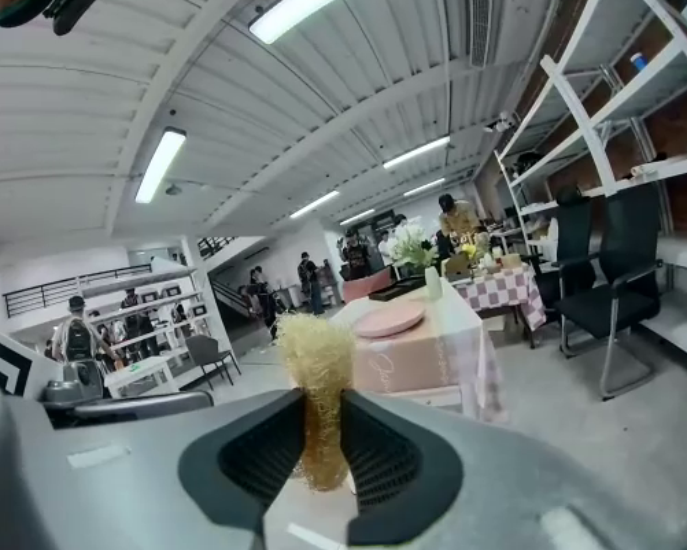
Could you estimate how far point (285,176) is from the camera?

~337.5 cm

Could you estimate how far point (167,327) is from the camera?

~261.4 cm

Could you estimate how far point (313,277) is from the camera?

~467.5 cm

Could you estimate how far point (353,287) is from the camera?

~242.9 cm

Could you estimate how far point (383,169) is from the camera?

~420.0 cm

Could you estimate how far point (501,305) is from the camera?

~133.1 cm

